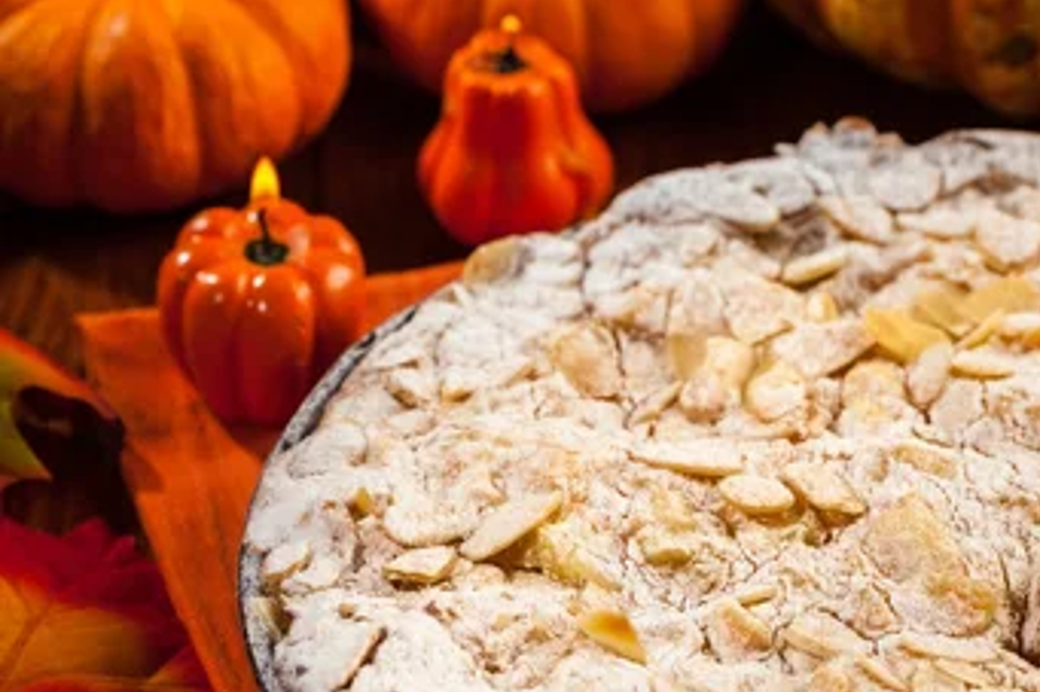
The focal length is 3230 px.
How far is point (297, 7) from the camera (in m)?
0.64
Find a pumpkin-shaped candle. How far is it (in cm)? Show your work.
Position in the image: (260, 303)
Edge pixels: (236, 422), (272, 166)
Size in pixels = sqrt((272 - 236)**2 + (422 - 166)**2) = 259 px
Real size ~ 4.6 cm
Depth = focal length * real size / size in pixels = 3230 * 4.6 / 259 = 57.4 cm
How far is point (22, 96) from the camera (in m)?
0.62
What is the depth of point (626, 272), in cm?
54.6
